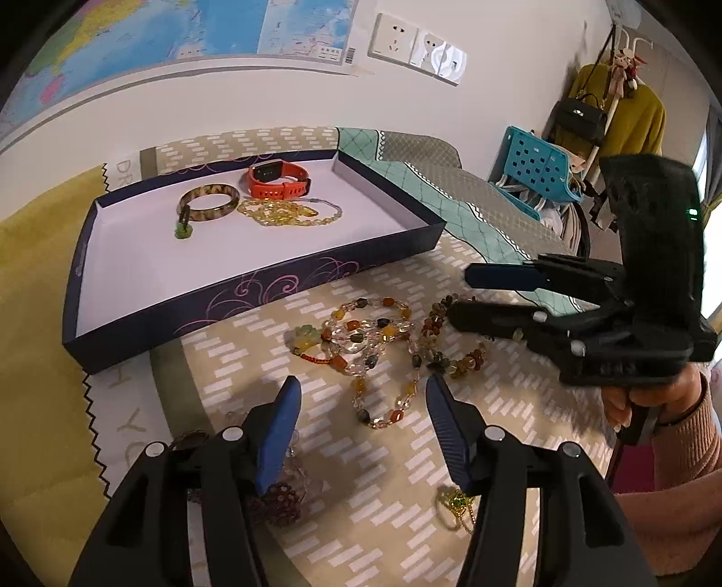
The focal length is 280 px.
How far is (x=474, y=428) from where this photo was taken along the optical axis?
79 millimetres

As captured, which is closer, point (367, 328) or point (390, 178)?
point (367, 328)

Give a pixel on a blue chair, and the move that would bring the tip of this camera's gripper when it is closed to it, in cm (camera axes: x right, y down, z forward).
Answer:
[537, 172], offset (53.5, -46.0, 50.8)

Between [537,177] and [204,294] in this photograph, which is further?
[537,177]

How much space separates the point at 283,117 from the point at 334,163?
0.12 metres

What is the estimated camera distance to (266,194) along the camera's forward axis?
237mm

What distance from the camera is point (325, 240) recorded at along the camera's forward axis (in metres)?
0.22

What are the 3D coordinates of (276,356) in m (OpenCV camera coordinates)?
(-0.047, 0.025, 0.147)

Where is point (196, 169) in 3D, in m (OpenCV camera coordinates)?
(-0.171, -0.146, 0.220)

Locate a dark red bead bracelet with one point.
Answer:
(280, 497)

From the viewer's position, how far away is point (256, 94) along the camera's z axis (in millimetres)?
266

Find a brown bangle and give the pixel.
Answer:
(210, 203)

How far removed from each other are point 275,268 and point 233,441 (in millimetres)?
102

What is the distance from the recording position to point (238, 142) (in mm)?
286

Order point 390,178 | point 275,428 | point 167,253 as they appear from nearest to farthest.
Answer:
point 275,428
point 167,253
point 390,178

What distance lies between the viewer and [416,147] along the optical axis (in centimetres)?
47.9

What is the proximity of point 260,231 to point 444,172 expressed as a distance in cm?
36.5

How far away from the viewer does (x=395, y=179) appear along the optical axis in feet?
1.16

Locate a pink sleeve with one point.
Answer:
(677, 429)

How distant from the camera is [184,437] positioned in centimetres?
10.4

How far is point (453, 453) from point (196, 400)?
0.395 ft

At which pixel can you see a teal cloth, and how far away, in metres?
(451, 203), 0.330 metres

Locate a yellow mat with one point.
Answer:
(36, 361)
